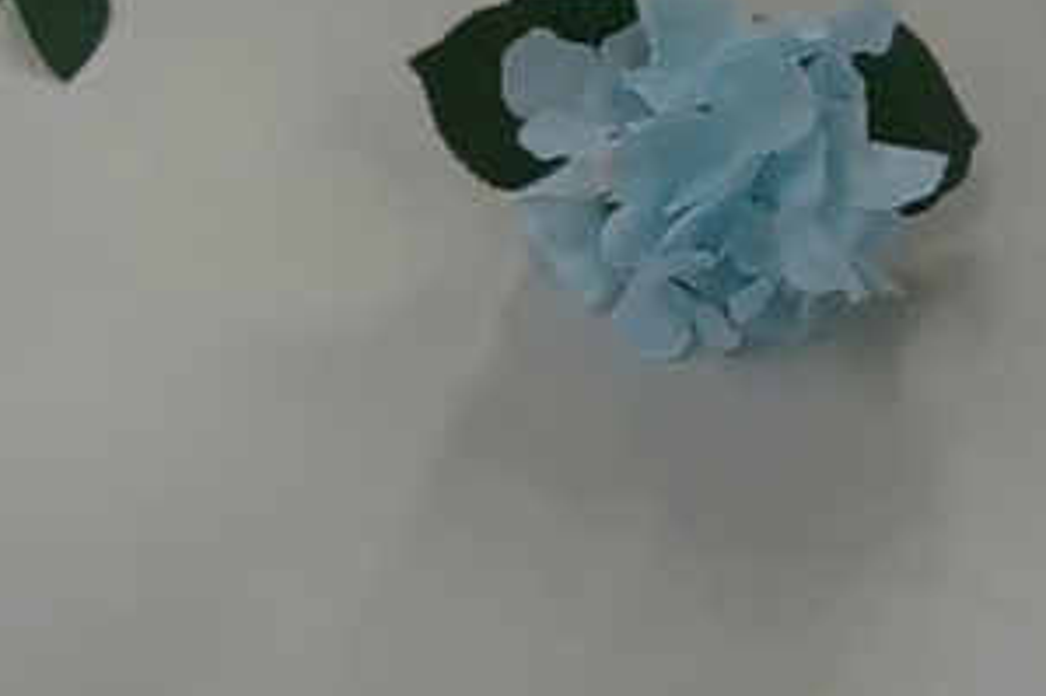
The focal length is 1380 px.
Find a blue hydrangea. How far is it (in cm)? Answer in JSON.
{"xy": [694, 173], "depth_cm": 42.9}
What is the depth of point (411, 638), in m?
0.423
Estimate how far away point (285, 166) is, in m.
0.533
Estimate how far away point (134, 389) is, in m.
0.466
